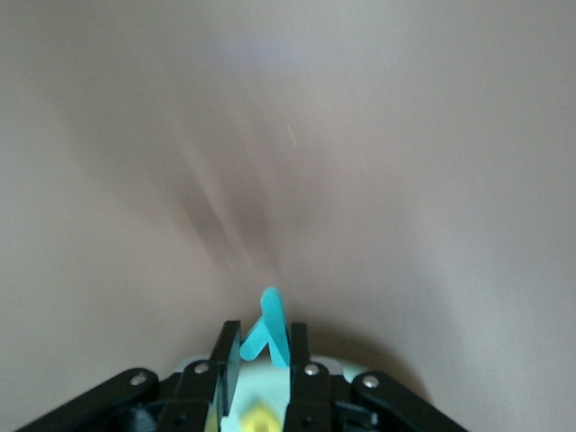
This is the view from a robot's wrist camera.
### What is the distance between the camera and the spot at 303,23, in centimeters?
The spot at 303,23 sits about 16.7 cm away.

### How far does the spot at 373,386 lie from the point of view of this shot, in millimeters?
Somewhere near 106 mm.

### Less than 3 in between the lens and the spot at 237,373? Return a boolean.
False

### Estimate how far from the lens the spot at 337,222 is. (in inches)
7.6 in or so.

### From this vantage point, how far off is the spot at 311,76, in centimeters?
Roughly 17.3 cm from the viewpoint.

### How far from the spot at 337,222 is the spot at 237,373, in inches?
Somewhere around 3.6 in.

